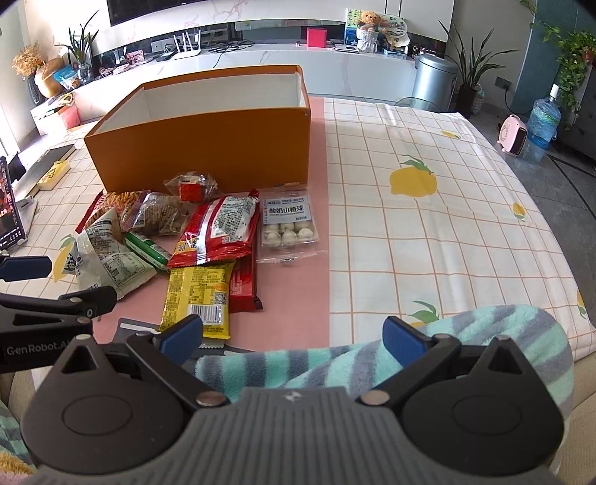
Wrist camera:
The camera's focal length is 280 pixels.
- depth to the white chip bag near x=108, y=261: 9.4 inches.
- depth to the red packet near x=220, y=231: 10.3 inches.
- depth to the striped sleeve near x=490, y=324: 5.4 inches.
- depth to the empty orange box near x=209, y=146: 11.7 inches.
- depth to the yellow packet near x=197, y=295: 9.5 inches.
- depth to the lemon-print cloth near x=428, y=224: 13.0 inches.
